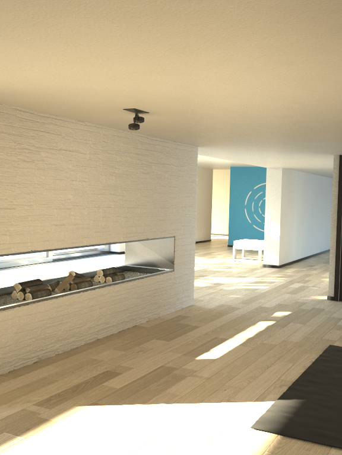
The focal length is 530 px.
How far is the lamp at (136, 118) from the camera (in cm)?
387.1
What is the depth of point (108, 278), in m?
5.507
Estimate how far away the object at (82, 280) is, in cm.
507.1
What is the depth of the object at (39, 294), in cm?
452.1
